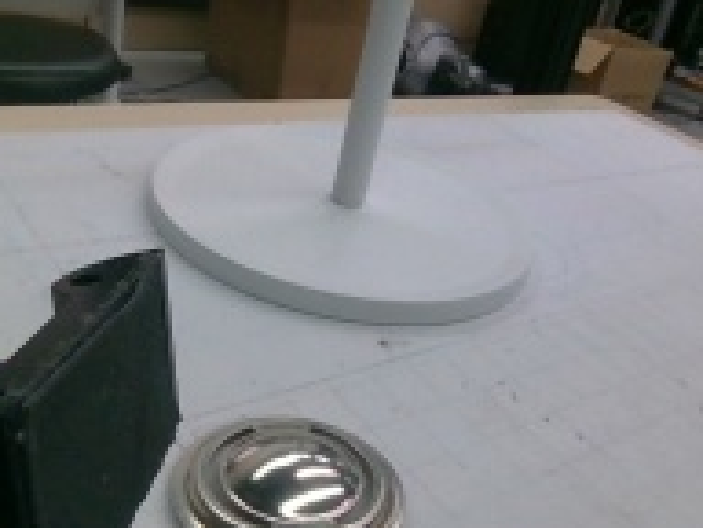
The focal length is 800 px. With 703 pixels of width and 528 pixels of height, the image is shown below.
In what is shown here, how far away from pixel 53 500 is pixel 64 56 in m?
1.277

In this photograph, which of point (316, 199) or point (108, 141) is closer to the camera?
point (316, 199)

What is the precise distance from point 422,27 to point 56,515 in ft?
9.255

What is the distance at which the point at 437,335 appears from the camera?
35.8 cm

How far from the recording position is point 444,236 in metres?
0.425

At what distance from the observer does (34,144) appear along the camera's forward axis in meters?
0.450

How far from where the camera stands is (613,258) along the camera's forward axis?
0.468 metres

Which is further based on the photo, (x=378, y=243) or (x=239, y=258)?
(x=378, y=243)

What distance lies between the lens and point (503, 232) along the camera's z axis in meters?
0.443

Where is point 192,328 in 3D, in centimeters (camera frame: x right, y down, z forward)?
(-6.4, 2.6, 32.7)

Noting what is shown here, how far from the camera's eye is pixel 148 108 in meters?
0.537

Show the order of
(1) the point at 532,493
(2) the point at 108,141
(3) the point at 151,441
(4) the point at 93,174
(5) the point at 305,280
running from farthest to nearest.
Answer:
(2) the point at 108,141 → (4) the point at 93,174 → (5) the point at 305,280 → (1) the point at 532,493 → (3) the point at 151,441

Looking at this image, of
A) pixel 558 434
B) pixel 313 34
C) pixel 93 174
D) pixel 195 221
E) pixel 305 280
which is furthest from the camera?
pixel 313 34

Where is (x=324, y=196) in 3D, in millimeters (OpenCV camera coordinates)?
(-15, -37, 438)

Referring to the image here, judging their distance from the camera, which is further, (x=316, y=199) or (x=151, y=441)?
(x=316, y=199)

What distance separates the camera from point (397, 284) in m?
0.369

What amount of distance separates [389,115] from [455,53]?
226.1cm

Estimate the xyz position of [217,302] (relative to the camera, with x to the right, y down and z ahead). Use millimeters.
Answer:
(-57, 17, 346)

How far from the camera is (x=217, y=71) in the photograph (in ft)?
8.916

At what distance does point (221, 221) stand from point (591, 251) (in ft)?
0.733

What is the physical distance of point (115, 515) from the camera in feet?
0.266

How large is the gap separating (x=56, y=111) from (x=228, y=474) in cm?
32.9

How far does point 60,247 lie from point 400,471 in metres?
0.187
